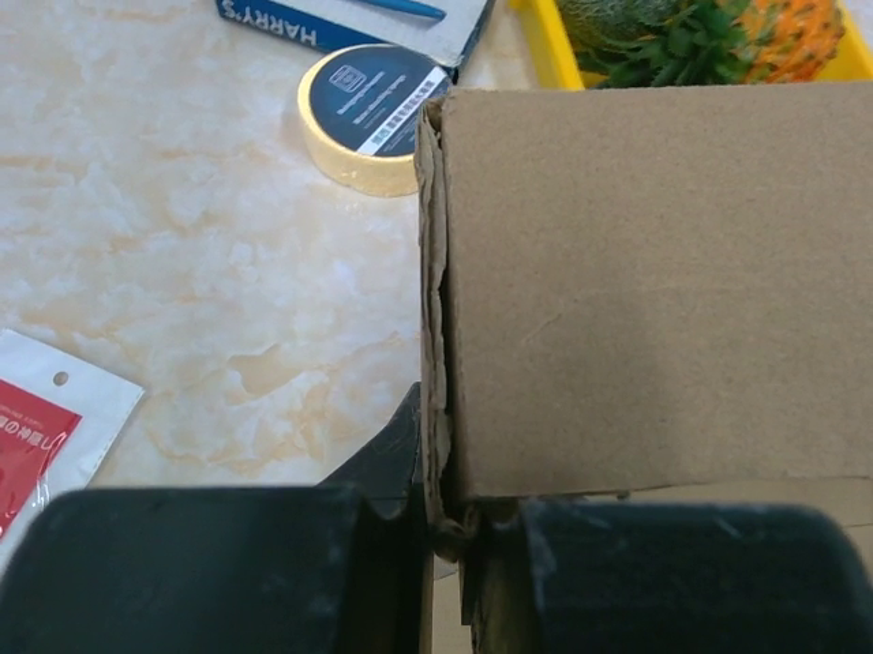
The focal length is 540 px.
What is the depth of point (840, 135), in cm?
8.0
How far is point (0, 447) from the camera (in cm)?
27.4
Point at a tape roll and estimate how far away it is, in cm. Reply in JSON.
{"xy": [362, 96], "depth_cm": 34.7}
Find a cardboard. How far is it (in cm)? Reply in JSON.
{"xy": [647, 259], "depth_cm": 7.4}
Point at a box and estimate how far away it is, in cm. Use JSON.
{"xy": [329, 26], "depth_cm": 37.9}
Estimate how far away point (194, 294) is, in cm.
32.3
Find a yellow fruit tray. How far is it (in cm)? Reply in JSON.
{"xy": [562, 67], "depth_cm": 34.7}
